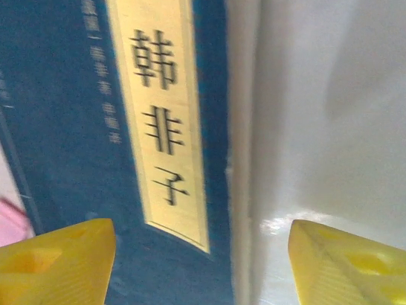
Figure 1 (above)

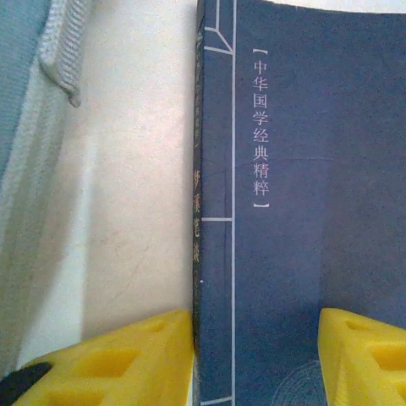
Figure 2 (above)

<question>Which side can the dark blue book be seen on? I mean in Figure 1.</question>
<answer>left</answer>
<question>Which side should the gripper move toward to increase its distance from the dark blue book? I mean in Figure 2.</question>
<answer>left</answer>
